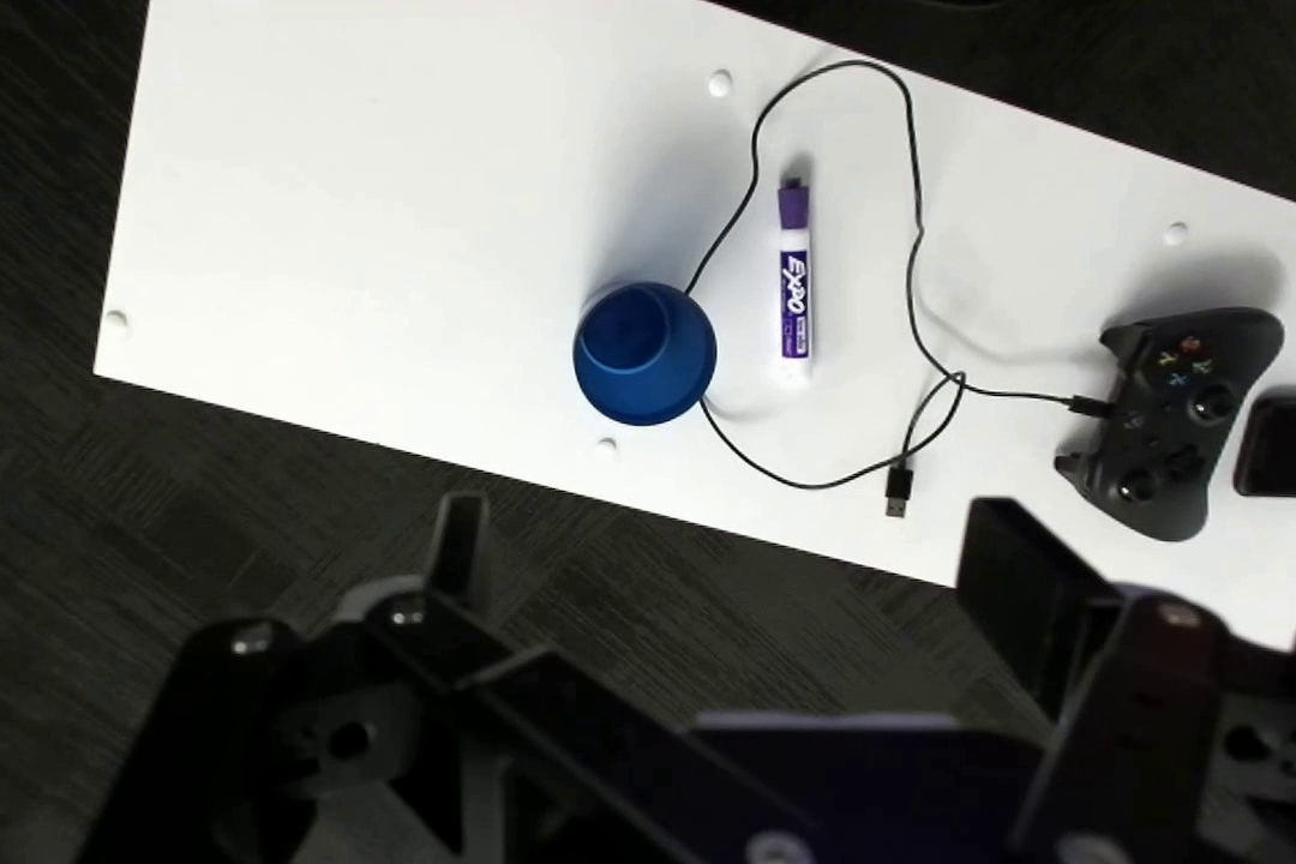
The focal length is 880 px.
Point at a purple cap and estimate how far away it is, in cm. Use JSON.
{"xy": [795, 209], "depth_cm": 51.3}
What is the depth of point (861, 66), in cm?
50.2
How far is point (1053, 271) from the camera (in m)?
0.540
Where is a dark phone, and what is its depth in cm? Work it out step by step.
Position in the image: (1283, 444)
Opposite edges: (1279, 393), (1279, 496)
Span in pixels = 496 − 393 = 103 px
True span ≈ 7.0 cm
Distance from the camera = focal length × true span / span in pixels = 880 × 7.0 / 103 = 59.8 cm
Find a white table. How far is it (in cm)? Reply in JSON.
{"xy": [366, 180], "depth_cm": 50.7}
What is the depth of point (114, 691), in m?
1.273
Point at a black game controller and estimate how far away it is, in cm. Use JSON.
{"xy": [1169, 419], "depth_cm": 53.3}
